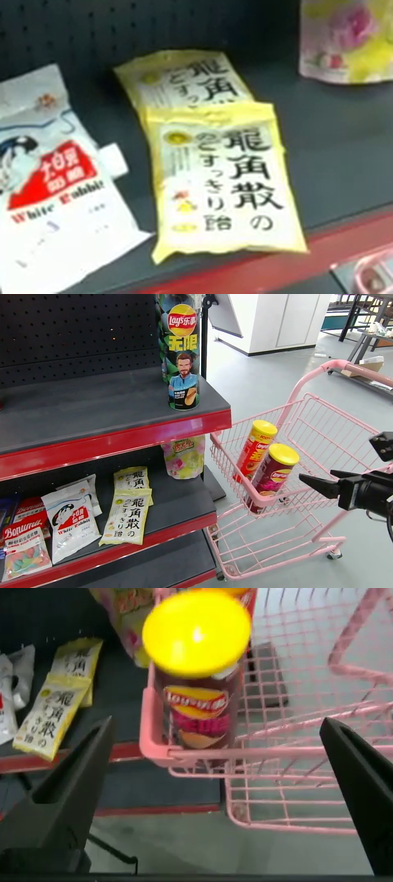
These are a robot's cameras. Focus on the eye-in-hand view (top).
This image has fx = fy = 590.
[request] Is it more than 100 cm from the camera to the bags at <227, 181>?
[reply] no
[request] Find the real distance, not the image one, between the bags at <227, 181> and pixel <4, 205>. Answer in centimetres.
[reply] around 20.1 cm
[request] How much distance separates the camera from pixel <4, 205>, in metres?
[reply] around 0.485 m
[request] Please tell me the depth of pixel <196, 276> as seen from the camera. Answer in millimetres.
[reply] around 500 mm
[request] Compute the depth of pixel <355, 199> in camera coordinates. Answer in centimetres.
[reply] around 58.2 cm
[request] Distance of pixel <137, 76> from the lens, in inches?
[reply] around 26.3 in
